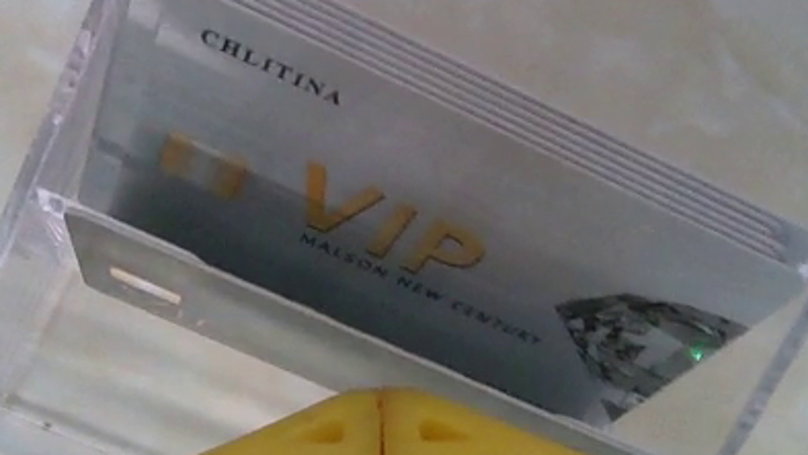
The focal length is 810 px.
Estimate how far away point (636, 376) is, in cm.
11.8
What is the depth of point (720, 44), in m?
0.172
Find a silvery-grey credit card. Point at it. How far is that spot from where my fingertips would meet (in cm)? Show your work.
Where the fingertips would meet: at (381, 430), depth ≈ 9.3 cm
Silvery-grey credit card: at (390, 203), depth ≈ 10.5 cm
Forward = object depth - fingertip depth = 10.5 - 9.3 = 1.2 cm
Right of the fingertips ≈ 0.1 cm
Down from the fingertips ≈ -2.5 cm
Straight-line distance = √(forward² + right² + down²) = √(1.2² + 0.1² + (-2.5)²) = 2.8 cm
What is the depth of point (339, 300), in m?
0.120
